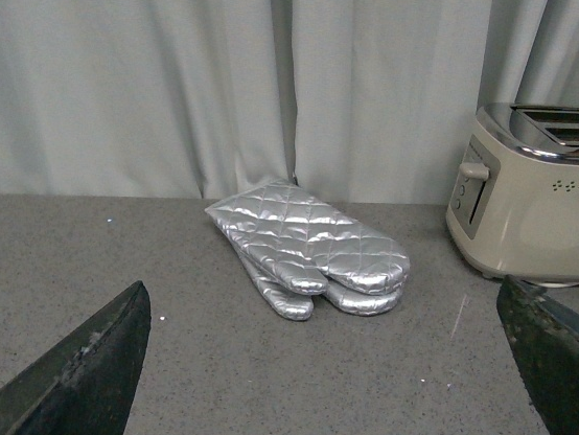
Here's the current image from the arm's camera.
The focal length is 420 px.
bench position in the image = (258, 374)
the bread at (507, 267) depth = No bread visible
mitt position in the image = (307, 245)
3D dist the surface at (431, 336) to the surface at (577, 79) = 45.6 centimetres
